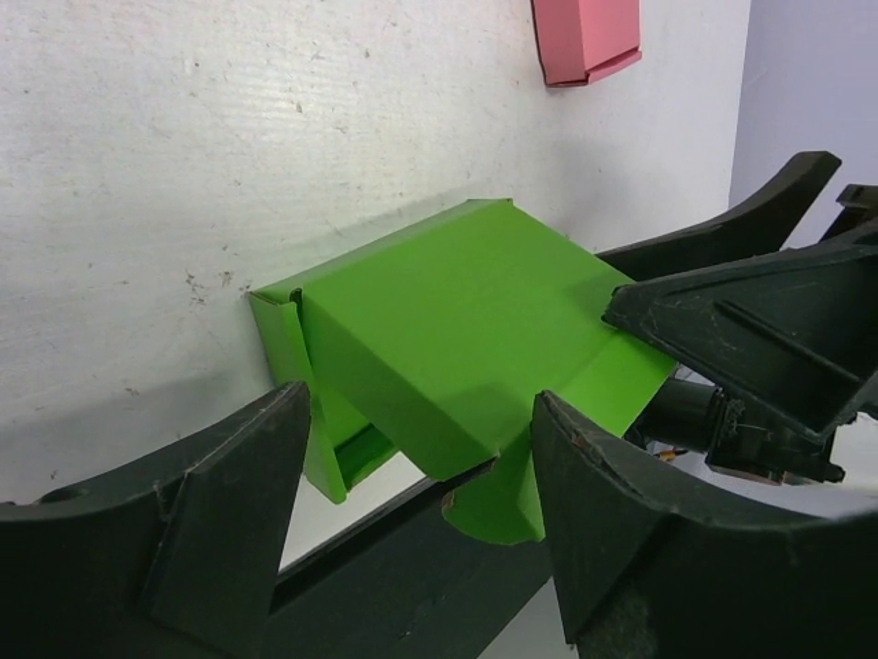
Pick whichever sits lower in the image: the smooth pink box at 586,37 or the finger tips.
The finger tips
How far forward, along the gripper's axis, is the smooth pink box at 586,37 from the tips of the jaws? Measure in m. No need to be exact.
0.21 metres
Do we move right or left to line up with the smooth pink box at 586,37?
Right
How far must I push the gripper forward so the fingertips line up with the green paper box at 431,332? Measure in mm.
25 millimetres
